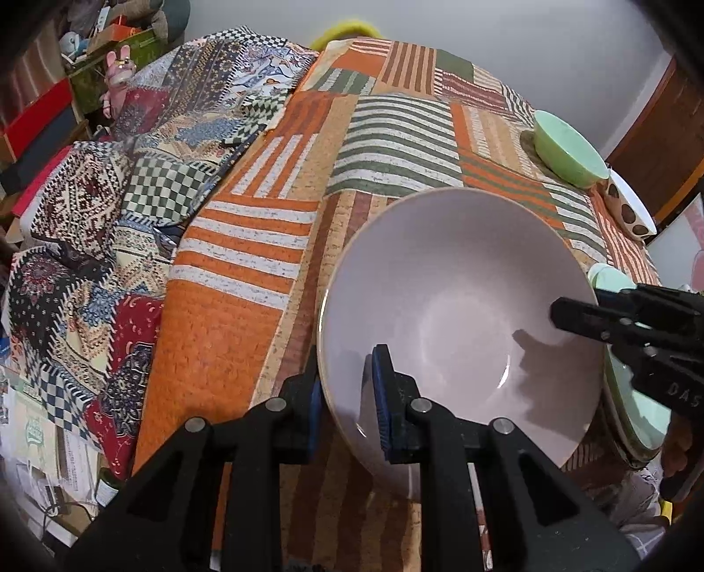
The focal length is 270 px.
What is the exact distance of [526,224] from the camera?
0.132 meters

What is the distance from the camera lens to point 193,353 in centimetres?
13.2

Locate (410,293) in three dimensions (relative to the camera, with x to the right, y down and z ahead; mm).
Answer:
(31, 5, 145)

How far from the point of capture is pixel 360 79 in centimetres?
40.3

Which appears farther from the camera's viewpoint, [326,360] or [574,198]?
[574,198]

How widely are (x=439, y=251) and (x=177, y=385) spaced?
0.166 m

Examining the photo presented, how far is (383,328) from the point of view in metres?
0.135

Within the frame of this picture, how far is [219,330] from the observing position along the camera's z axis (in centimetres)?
14.4

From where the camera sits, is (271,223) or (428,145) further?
(428,145)

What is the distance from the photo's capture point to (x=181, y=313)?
0.145m

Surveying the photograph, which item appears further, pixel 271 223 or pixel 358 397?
pixel 271 223

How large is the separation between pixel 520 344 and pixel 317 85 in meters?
0.489

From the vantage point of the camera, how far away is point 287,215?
0.675 ft

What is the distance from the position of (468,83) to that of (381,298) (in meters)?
0.694

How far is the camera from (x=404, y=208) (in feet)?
0.419

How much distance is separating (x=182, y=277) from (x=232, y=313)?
0.050 meters

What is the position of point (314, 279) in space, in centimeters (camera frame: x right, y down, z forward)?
(-2.4, -0.3, 17.1)

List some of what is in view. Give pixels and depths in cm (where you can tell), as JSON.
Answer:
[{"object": "striped patchwork tablecloth", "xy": [396, 145], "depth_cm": 22.8}, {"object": "brown-spotted white bowl", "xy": [627, 211]}]
